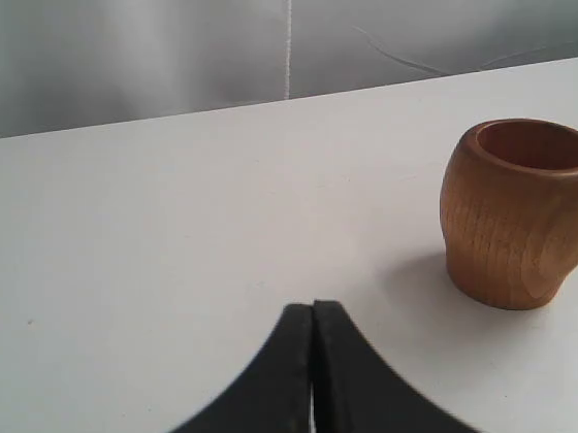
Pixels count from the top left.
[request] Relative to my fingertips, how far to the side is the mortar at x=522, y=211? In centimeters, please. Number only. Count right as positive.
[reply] +11.5
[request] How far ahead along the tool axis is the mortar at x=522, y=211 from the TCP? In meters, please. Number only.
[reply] 0.159
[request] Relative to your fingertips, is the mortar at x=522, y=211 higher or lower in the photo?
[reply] higher
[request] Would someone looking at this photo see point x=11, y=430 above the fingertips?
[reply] no
